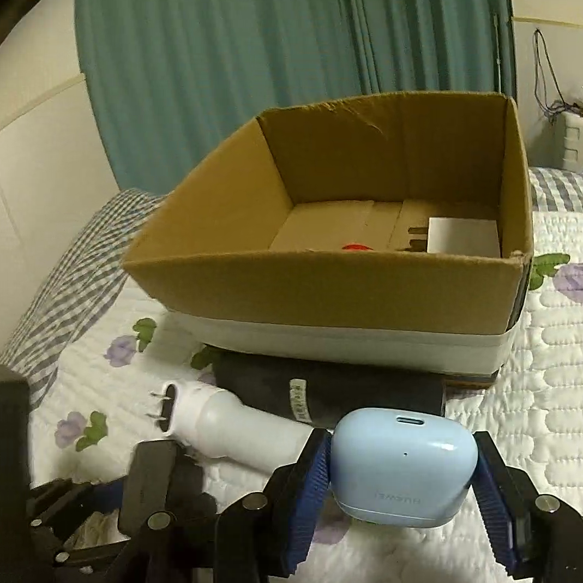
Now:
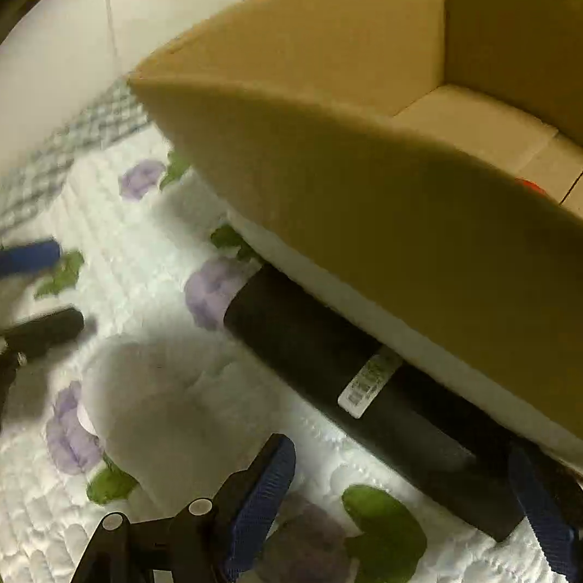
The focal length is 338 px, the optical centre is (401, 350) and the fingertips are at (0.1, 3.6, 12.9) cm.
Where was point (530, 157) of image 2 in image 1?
[361, 226]
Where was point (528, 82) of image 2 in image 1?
[340, 178]
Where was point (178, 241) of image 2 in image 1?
[172, 377]
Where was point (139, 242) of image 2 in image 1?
[144, 389]
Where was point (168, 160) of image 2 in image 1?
[135, 331]
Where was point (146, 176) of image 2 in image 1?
[124, 348]
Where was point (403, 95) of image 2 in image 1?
[273, 226]
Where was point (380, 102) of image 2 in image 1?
[260, 236]
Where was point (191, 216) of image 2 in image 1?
[172, 359]
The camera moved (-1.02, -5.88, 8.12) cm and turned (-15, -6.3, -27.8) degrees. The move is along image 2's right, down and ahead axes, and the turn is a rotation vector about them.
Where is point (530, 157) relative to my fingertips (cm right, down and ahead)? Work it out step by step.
Match in image 1: (361, 226)
Lens distortion: too large to triangulate
Estimated depth: about 15.8 cm
Right of the camera: about 7.3 cm
Down from the camera: about -10.9 cm
From the fingertips = (right, down, depth) - fingertips = (7.3, -10.9, 15.8) - (0.1, 3.6, 12.9) = (7.2, -14.5, 2.9) cm
Between the fingers? no
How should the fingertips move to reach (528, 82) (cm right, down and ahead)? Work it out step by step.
Match in image 1: (340, 178)
Lens distortion: too large to triangulate
Estimated depth: about 14.9 cm
Right of the camera: about 7.9 cm
Down from the camera: about -16.7 cm
From the fingertips = (right, down, depth) - fingertips = (7.9, -16.7, 14.9) - (0.1, 3.6, 12.9) = (7.8, -20.3, 2.0) cm
Between the fingers? no
